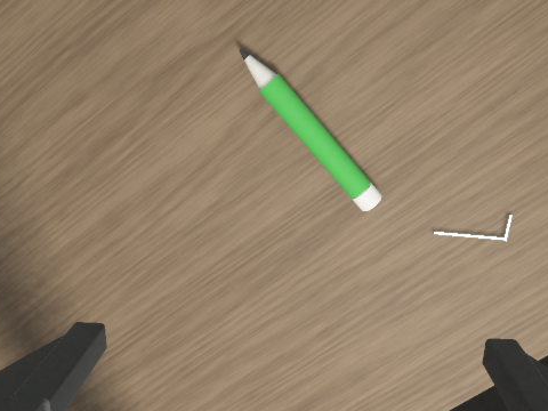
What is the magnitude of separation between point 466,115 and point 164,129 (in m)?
0.19

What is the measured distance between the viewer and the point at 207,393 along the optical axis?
0.39 meters

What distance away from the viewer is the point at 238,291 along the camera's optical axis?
1.170 feet

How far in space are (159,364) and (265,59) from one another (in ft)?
0.77

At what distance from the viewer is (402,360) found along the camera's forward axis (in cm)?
36.4

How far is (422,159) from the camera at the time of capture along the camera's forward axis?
0.32m

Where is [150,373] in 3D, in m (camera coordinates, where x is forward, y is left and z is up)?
(0.383, 0.093, -0.127)

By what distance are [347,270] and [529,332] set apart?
0.455ft

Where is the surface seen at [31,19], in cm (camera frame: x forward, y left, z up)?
(31.0, 14.7, 11.2)

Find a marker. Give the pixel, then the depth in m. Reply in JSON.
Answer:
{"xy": [313, 134], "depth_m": 0.302}

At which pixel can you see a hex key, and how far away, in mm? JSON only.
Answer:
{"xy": [480, 235], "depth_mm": 328}

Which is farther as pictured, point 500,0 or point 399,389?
point 399,389

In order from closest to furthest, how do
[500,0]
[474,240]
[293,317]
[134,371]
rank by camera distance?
[500,0]
[474,240]
[293,317]
[134,371]

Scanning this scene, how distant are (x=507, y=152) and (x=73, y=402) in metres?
0.37

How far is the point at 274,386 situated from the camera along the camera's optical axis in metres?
0.38

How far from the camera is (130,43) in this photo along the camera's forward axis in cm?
31.0

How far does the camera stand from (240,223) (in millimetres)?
341

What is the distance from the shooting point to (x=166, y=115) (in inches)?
12.68

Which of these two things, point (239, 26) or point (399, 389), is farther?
point (399, 389)
